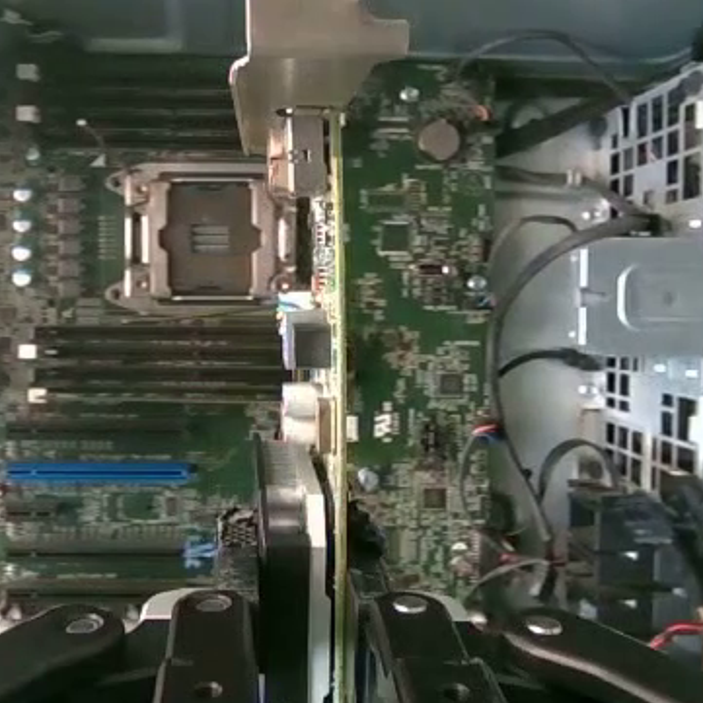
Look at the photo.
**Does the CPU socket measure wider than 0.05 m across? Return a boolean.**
true

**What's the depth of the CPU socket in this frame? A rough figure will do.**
0.38 m

